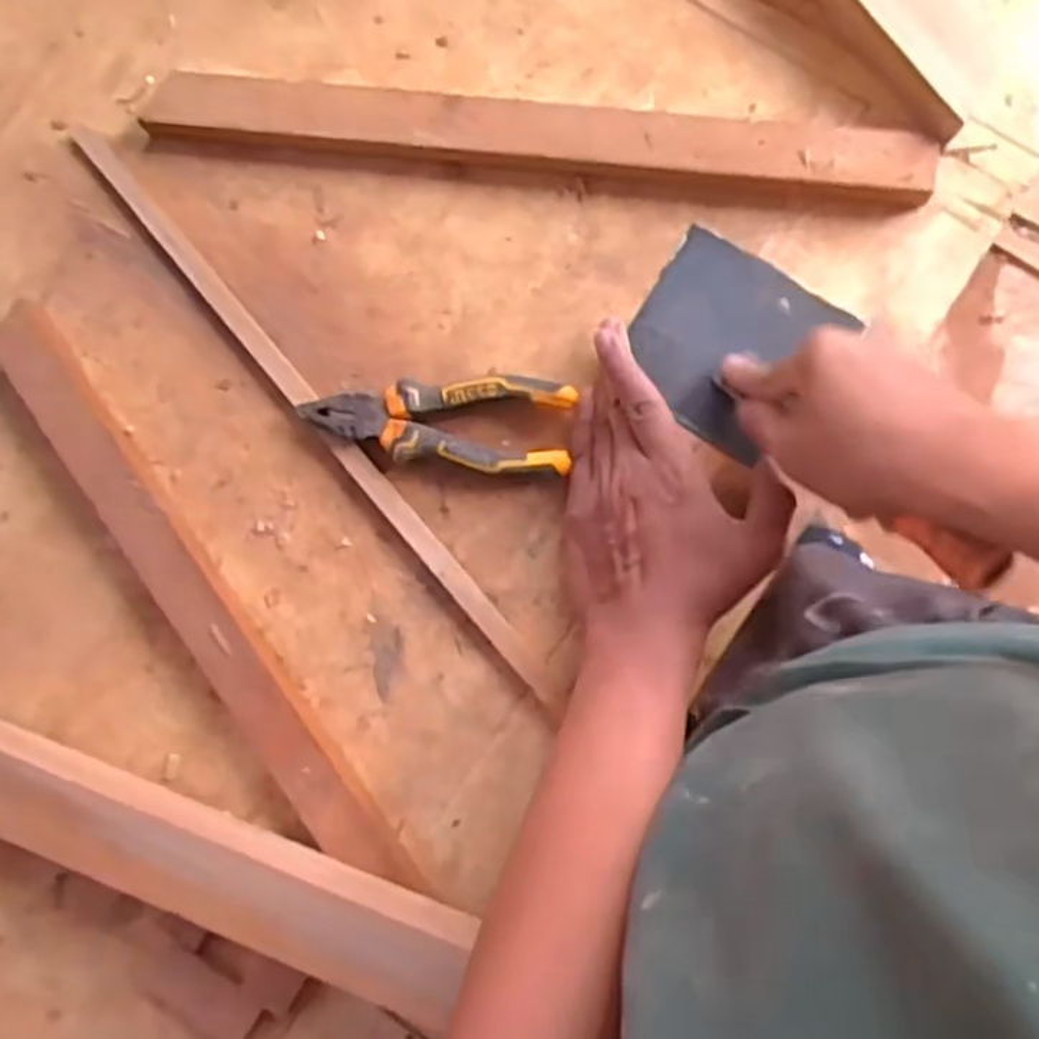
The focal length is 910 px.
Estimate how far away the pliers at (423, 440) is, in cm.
52.8
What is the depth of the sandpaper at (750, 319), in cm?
51.6
